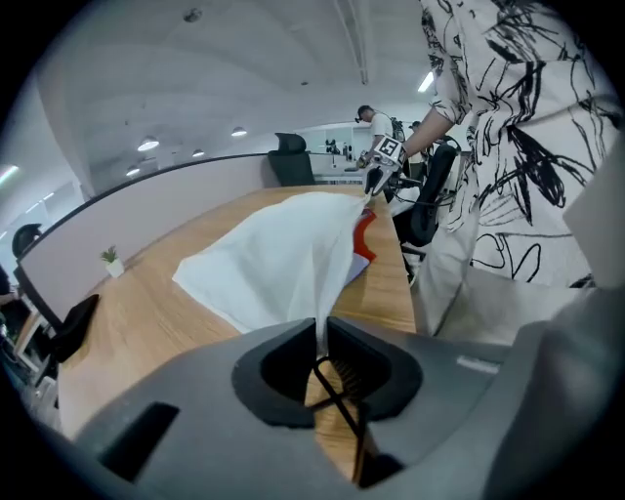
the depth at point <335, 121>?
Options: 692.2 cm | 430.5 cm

430.5 cm

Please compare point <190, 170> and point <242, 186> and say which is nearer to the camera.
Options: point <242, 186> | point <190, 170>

point <190, 170>

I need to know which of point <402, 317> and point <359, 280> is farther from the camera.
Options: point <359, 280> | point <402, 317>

point <359, 280>

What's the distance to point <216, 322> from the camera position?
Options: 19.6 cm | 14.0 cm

14.0 cm

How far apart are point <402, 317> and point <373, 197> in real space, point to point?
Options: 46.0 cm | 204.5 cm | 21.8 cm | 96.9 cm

46.0 cm

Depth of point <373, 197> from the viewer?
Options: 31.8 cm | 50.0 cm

50.0 cm

